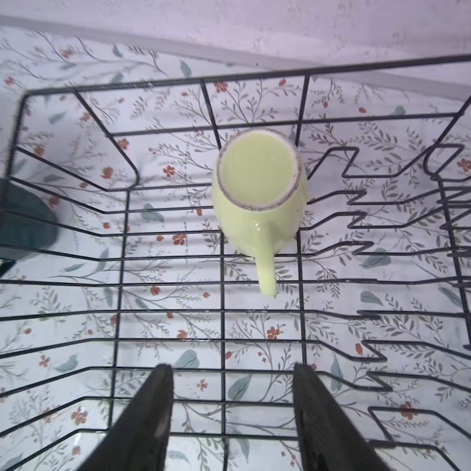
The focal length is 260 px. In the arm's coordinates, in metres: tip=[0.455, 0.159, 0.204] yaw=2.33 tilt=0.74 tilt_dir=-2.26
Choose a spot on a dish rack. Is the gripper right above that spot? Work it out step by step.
Dish rack: pixel (459, 396)
Going straight down, the gripper lands at: (251, 331)
Offset right in the picture ≈ 0.192 m
Offset up in the picture ≈ -0.054 m
Picture right, in the arm's axes = (cos(yaw), sin(yaw)) = (cos(2.33), sin(2.33)) = (-0.688, 0.725)
Picture up, in the arm's axes = (-sin(yaw), cos(yaw)) = (-0.725, -0.688)
Move = offset right × picture right + offset up × picture up = 0.192 × (-0.688, 0.725) + (-0.054) × (-0.725, -0.688) = (-0.093, 0.176) m
Goal = tip + move = (0.455, 0.159) + (-0.093, 0.176) = (0.362, 0.335) m
Length of the move = √((-0.093)² + 0.176²) = 0.199 m
Lined up (within 0.02 m)? 0.199 ≥ 0.02, so no
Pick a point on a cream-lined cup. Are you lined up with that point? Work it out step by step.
Cream-lined cup: pixel (260, 177)
Going straight down, the gripper lands at: (251, 331)
Offset right in the picture ≈ 0.014 m
Offset up in the picture ≈ 0.101 m
Picture right, in the arm's axes = (cos(yaw), sin(yaw)) = (cos(2.33), sin(2.33)) = (-0.688, 0.725)
Picture up, in the arm's axes = (-sin(yaw), cos(yaw)) = (-0.725, -0.688)
Move = offset right × picture right + offset up × picture up = 0.014 × (-0.688, 0.725) + 0.101 × (-0.725, -0.688) = (-0.083, -0.059) m
Goal = tip + move = (0.455, 0.159) + (-0.083, -0.059) = (0.372, 0.100) m
Length of the move = √((-0.083)² + (-0.059)²) = 0.102 m
Lined up (within 0.02 m)? 0.102 ≥ 0.02, so no
